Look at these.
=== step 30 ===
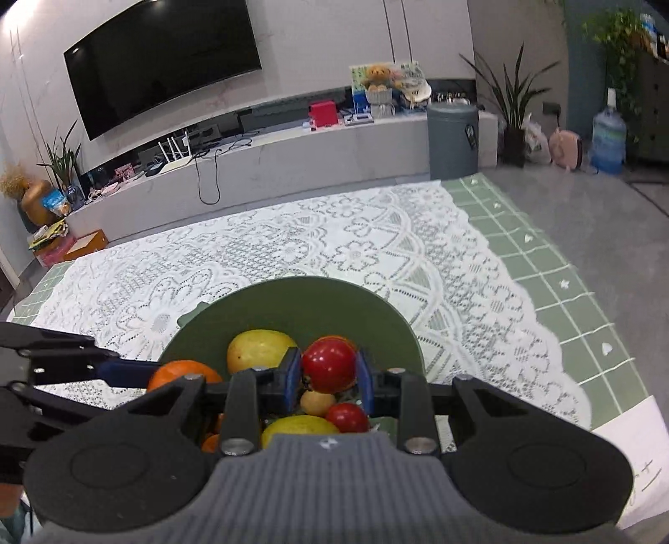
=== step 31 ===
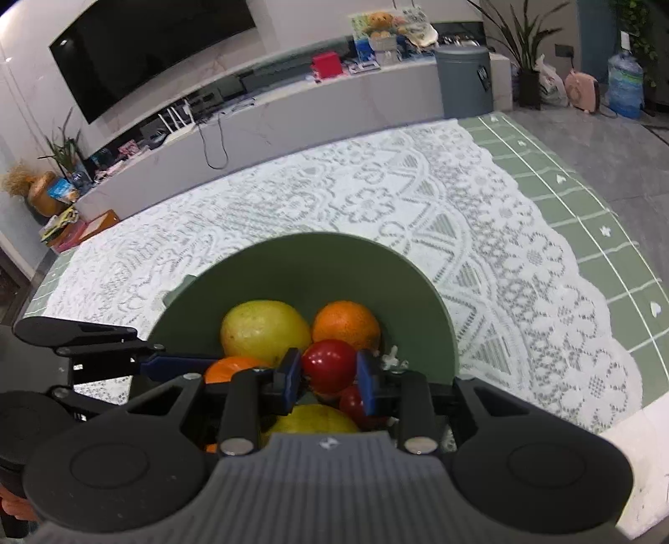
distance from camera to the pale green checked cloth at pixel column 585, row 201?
0.26 m.
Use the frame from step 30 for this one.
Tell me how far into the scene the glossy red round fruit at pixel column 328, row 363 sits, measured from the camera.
0.15 m.
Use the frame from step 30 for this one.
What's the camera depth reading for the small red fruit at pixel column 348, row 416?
0.21 m.
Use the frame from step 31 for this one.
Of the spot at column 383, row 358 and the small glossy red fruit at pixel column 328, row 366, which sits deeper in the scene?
The spot at column 383, row 358.
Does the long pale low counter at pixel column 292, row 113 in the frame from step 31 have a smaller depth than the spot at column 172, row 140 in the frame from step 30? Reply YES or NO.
YES.
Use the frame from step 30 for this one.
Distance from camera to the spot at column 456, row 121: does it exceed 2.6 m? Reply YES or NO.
NO.
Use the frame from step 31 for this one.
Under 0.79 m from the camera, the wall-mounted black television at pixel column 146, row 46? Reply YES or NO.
NO.
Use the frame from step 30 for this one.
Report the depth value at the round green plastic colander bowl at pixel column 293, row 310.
0.27 m.
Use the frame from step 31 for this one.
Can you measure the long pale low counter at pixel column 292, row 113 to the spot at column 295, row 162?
1.09 m.
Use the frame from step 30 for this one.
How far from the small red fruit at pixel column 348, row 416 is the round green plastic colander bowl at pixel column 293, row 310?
0.10 m.
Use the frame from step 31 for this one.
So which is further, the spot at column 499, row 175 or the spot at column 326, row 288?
The spot at column 499, row 175.
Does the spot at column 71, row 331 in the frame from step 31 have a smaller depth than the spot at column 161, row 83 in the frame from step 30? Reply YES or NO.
YES.
